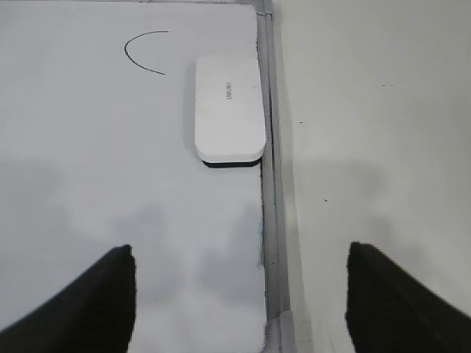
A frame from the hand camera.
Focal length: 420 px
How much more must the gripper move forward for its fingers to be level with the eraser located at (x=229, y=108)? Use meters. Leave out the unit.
0.26
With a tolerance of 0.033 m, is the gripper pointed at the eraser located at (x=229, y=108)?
yes
